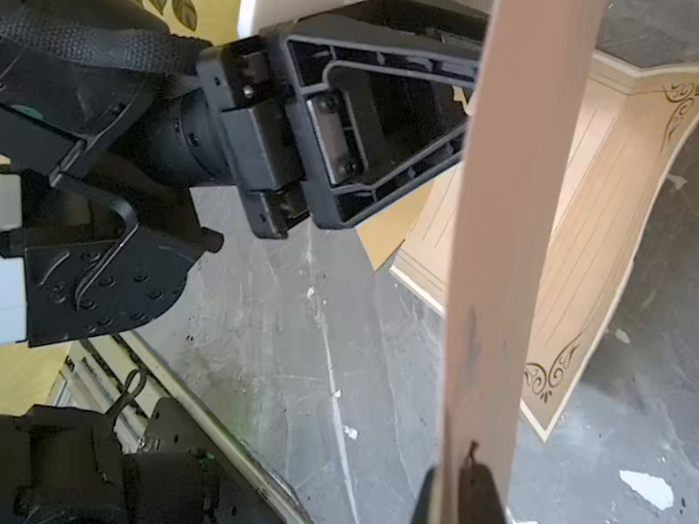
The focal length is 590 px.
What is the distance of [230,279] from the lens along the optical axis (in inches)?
22.40

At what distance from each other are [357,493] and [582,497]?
0.508ft

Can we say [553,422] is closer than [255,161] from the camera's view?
No

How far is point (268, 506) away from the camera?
18.39 inches

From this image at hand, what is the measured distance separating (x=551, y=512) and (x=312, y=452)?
0.18m

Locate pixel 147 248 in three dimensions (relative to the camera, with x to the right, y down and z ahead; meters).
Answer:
(-0.079, -0.008, 0.262)

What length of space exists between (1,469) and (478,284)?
1.247 ft

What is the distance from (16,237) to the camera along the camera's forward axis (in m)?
0.25

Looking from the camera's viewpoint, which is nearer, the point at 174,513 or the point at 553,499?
the point at 553,499

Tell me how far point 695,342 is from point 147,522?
0.37 metres

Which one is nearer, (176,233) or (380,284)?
(176,233)

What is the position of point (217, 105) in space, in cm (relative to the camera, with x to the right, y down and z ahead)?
(-4.3, -5.0, 20.3)

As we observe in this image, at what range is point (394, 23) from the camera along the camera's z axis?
0.19 m

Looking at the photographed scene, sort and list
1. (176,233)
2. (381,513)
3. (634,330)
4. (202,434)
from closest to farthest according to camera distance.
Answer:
(176,233), (634,330), (381,513), (202,434)

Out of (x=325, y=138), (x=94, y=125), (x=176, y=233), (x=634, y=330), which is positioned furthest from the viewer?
(x=634, y=330)

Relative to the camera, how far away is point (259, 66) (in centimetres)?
19.9

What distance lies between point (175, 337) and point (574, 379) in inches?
16.06

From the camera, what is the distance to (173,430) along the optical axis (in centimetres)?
55.6

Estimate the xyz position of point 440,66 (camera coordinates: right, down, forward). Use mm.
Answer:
(28, -55, 170)

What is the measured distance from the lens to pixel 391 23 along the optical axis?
0.19 meters

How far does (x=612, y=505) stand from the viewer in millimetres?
298

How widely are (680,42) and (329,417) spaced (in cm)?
32.7

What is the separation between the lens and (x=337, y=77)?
0.604 ft
